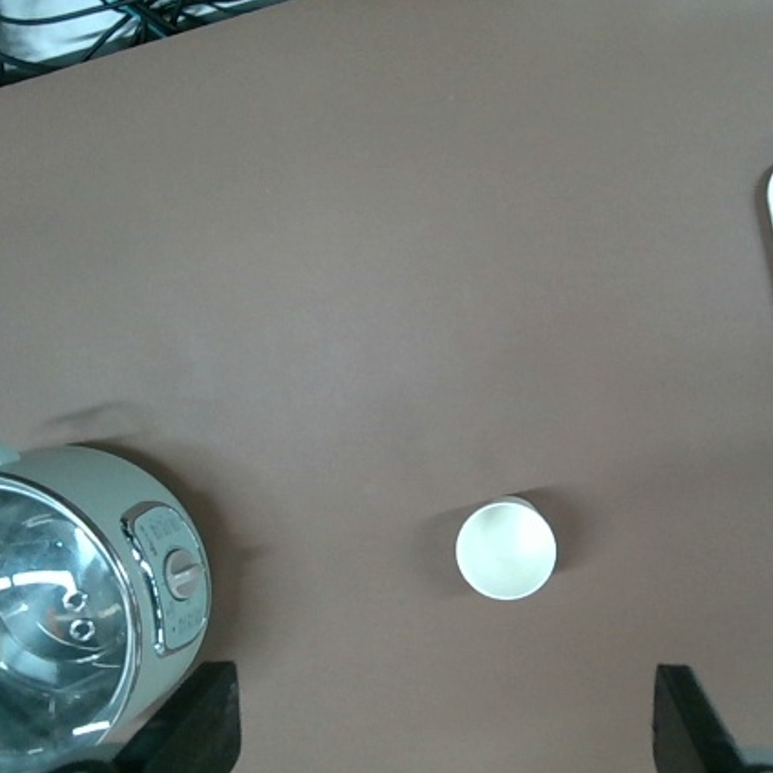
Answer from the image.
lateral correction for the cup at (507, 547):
right
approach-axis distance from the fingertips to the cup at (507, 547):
0.379 metres
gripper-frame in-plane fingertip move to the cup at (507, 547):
0.023 metres right / 0.057 metres down
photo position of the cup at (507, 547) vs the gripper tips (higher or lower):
higher
